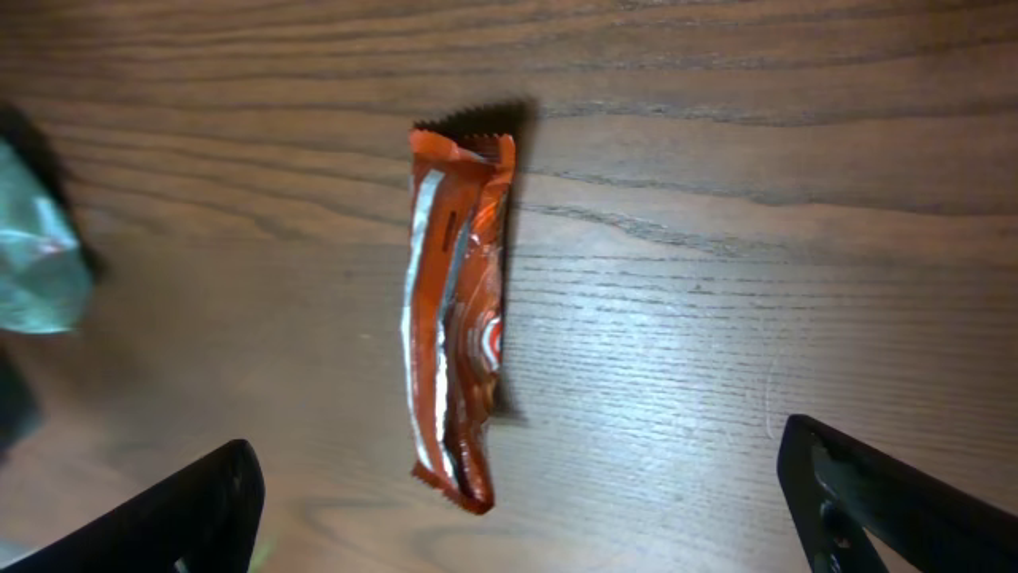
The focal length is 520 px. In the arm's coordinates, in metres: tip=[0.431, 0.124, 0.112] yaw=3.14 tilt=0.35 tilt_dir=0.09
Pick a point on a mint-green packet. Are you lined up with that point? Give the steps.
Mint-green packet: pixel (43, 271)
Spot straight below the gripper: (614, 242)
Error right in the picture ≈ -0.324 m
Error up in the picture ≈ -0.053 m
Picture right, in the arm's axes = (cos(yaw), sin(yaw)) = (cos(3.14), sin(3.14)) = (-1.000, 0.002)
Picture up, in the arm's axes = (-sin(yaw), cos(yaw)) = (-0.002, -1.000)
Move = error right · picture right + error up · picture up = -0.324 · (-1.000, 0.002) + (-0.053) · (-0.002, -1.000) = (0.324, 0.052) m
Target = tip + move = (0.431, 0.124) + (0.324, 0.052) = (0.755, 0.176) m
Length of the move = √(0.324² + 0.052²) = 0.328 m
Lined up (within 0.02 m)? 0.328 ≥ 0.02, so no
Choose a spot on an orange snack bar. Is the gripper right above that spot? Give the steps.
Orange snack bar: pixel (465, 164)
Spot straight below the gripper: (614, 242)
Error right in the picture ≈ -0.053 m
Error up in the picture ≈ 0.030 m
Picture right, in the arm's axes = (cos(yaw), sin(yaw)) = (cos(3.14), sin(3.14)) = (-1.000, 0.002)
Picture up, in the arm's axes = (-sin(yaw), cos(yaw)) = (-0.002, -1.000)
Move = error right · picture right + error up · picture up = -0.053 · (-1.000, 0.002) + 0.030 · (-0.002, -1.000) = (0.053, -0.030) m
Target = tip + move = (0.431, 0.124) + (0.053, -0.030) = (0.484, 0.094) m
Length of the move = √(0.053² + (-0.030)²) = 0.061 m
Lined up (within 0.02 m)? 0.061 ≥ 0.02, so no
